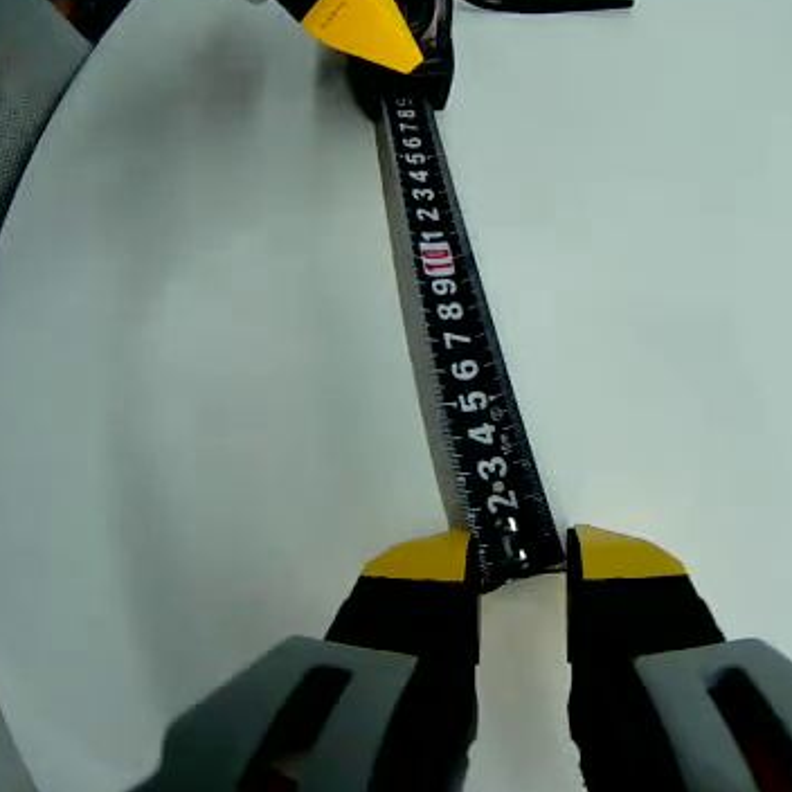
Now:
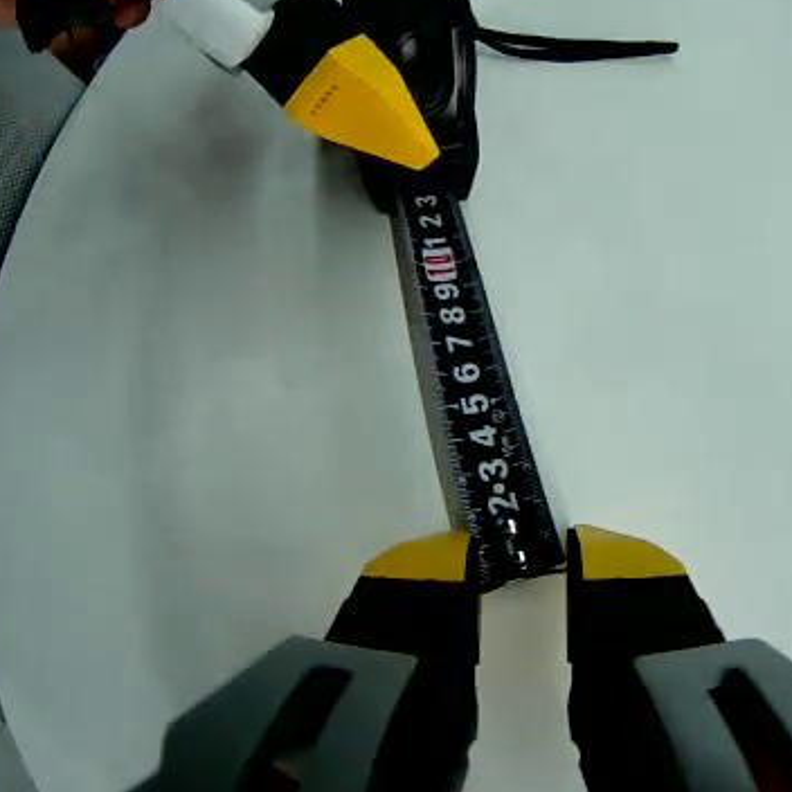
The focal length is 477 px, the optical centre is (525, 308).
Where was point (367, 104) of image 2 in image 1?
[368, 17]
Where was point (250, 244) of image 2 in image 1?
[250, 158]
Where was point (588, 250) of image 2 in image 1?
[550, 159]
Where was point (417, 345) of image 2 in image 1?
[396, 227]
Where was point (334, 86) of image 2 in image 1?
[343, 2]
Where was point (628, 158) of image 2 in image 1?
[589, 91]
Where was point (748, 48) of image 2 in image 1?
[709, 11]
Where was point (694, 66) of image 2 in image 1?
[655, 23]
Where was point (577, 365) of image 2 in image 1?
[538, 246]
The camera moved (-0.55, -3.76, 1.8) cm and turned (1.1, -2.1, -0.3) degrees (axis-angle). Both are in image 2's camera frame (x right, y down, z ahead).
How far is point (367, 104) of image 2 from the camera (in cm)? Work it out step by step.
Same point in image 1: (368, 17)
Lens distortion: too large to triangulate
Estimated depth ≈ 11.9 cm
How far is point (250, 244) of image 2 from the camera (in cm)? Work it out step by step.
Same point in image 1: (250, 158)
Lens distortion: too large to triangulate
Estimated depth ≈ 16.4 cm
